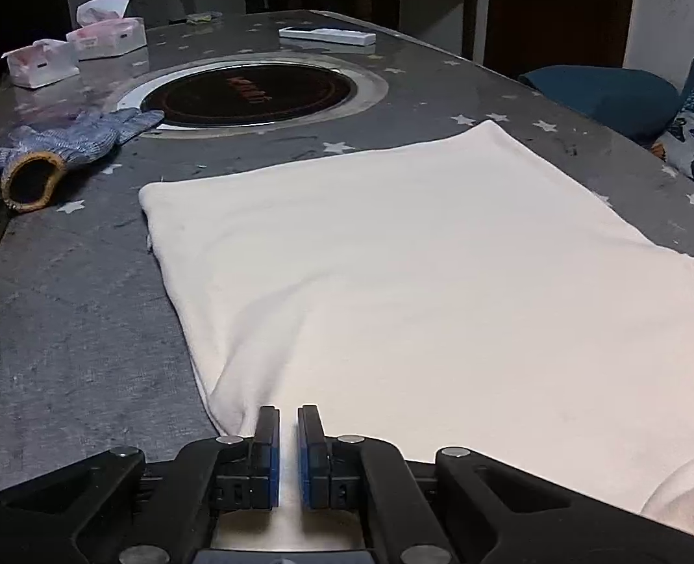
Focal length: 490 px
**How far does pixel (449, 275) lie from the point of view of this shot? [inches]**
9.4 inches

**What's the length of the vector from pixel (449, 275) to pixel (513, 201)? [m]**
0.097 meters

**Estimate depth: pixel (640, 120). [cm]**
124.4 centimeters

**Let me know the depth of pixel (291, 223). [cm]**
26.7 centimeters

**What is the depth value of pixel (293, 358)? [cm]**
19.2 centimeters

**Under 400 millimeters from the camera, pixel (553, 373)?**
Yes

